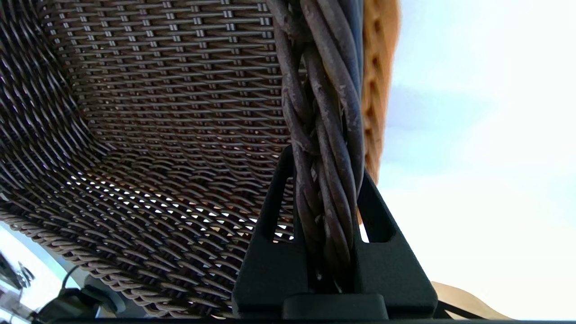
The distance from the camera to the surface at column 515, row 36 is 0.226 m.
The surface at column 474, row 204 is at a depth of 0.298 m.
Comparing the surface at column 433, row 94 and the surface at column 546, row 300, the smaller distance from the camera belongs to the surface at column 433, row 94.
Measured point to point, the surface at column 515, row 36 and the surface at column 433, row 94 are 0.071 m apart.
